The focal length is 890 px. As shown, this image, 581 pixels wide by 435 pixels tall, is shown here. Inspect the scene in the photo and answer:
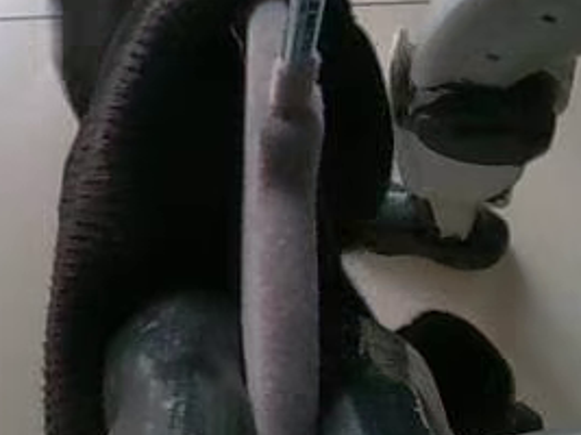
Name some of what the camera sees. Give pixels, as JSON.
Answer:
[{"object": "hanger", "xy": [275, 166]}]

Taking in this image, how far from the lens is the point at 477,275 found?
2.771ft

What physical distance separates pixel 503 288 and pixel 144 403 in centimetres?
79.6

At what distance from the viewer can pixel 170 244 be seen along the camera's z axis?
9.4 centimetres

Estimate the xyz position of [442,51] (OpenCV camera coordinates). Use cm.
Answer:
(8.3, -9.3, 51.2)

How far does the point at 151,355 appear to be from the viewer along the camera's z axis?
0.076 m

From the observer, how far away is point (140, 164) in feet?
0.303

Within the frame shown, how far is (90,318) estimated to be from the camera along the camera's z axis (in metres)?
0.092

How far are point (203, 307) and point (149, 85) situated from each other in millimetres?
25

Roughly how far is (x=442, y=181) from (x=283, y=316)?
64.0cm

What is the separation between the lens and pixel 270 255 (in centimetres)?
7.5

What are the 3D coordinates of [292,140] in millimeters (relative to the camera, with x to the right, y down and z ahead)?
(0, -7, 78)

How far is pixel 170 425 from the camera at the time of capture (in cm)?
6.6

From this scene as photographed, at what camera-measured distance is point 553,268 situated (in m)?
0.852
